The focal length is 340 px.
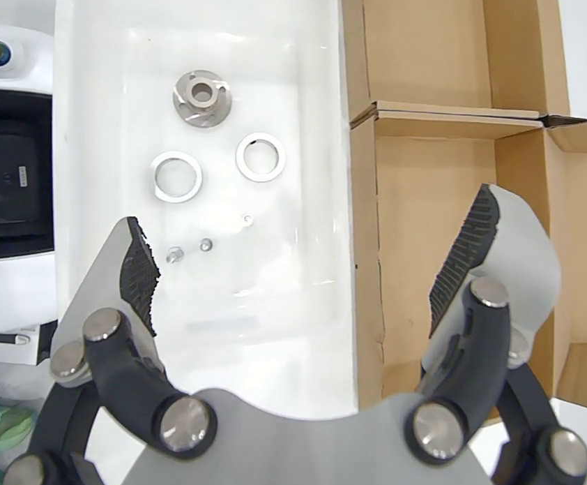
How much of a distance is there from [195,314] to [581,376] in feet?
1.601

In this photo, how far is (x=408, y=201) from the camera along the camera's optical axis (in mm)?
385

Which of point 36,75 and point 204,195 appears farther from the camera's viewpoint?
point 36,75

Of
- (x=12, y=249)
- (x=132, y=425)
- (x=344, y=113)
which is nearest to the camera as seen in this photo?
(x=132, y=425)

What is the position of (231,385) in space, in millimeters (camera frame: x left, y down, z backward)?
(65, 145, -367)

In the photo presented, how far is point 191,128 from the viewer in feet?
1.087

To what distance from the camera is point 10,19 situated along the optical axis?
2.798ft

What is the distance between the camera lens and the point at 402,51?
1.198ft

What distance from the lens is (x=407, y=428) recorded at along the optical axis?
0.060 metres

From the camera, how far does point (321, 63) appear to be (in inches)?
13.72

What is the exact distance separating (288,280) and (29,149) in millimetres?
624

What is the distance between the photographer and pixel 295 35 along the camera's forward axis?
341 mm

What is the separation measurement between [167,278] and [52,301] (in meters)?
0.445

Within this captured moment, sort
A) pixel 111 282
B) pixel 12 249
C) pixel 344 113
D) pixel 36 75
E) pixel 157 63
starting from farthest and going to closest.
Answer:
pixel 12 249
pixel 36 75
pixel 344 113
pixel 157 63
pixel 111 282

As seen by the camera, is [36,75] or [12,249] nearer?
[36,75]

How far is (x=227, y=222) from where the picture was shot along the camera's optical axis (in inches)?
13.69

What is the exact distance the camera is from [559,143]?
1.357ft

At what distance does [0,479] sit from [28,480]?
1180 millimetres

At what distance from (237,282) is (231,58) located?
0.231 metres

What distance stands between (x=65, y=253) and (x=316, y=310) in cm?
24.8

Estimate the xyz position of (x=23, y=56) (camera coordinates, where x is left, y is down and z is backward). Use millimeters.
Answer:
(475, -322, -557)

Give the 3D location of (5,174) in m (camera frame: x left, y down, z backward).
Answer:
(0.546, -0.127, -0.639)
